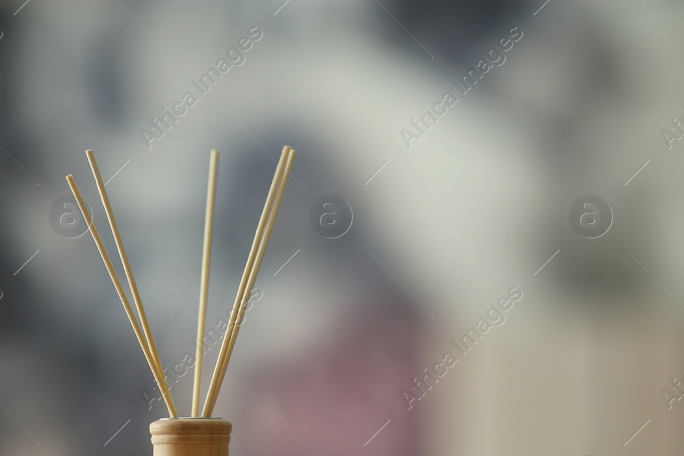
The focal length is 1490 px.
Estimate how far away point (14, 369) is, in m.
0.831
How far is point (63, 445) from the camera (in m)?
0.828
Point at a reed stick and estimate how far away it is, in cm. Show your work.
Position in the image: (245, 281)
Opposite edges: (203, 416), (287, 146)
Size in pixels = √((287 − 203)² + (416 − 146)²) = 283 px
Real size ≈ 11.7 cm
Depth = focal length × real size / size in pixels = 1490 × 11.7 / 283 = 61.6 cm
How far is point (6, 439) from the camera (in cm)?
82.5
